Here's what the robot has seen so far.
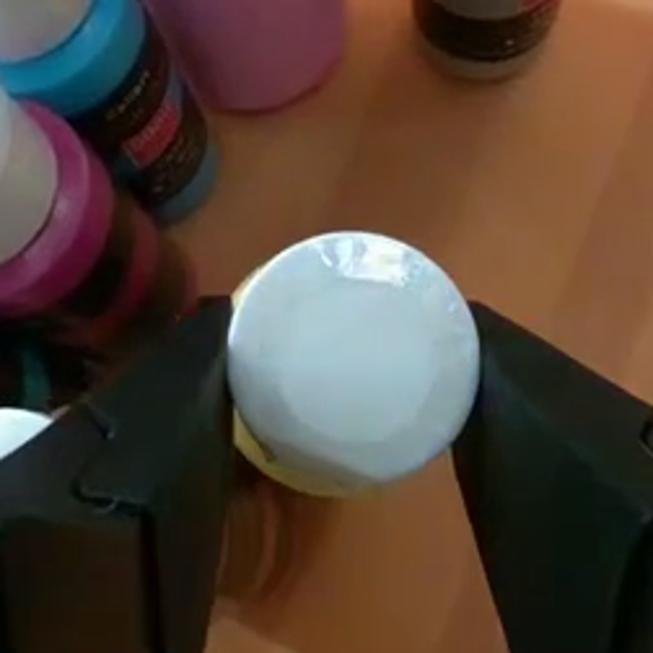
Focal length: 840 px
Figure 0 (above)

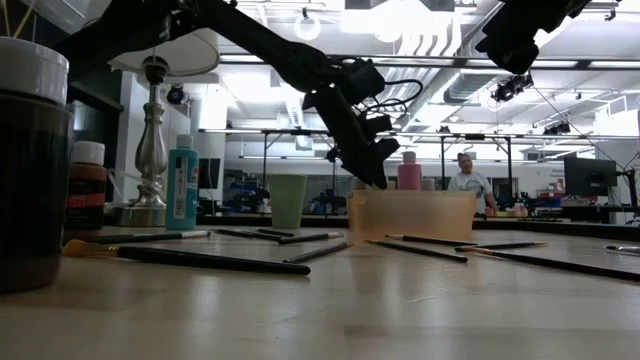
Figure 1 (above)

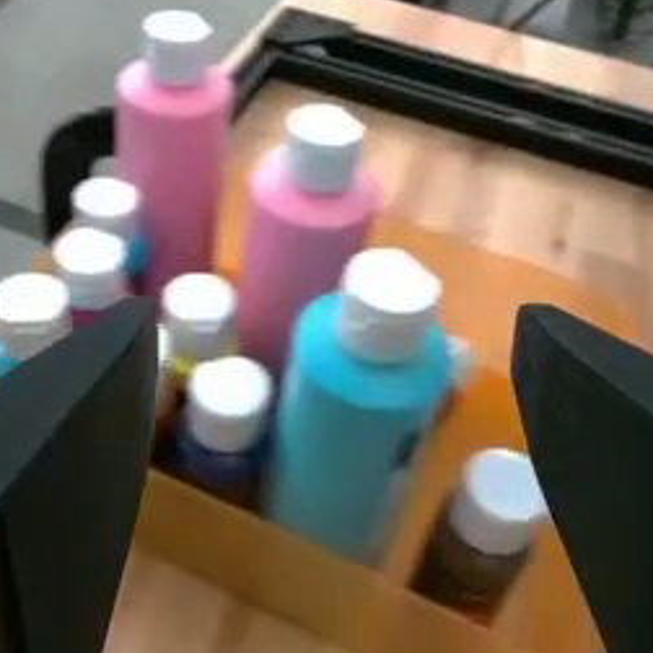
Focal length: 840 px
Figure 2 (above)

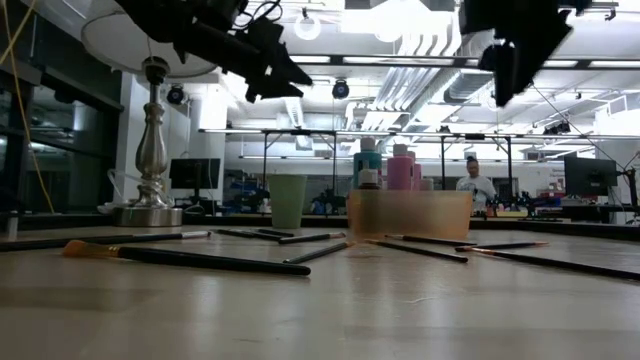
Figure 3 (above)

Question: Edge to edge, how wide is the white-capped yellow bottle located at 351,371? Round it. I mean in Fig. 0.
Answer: 0.03 m

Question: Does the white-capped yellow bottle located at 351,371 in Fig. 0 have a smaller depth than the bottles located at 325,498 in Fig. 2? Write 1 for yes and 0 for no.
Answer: 1

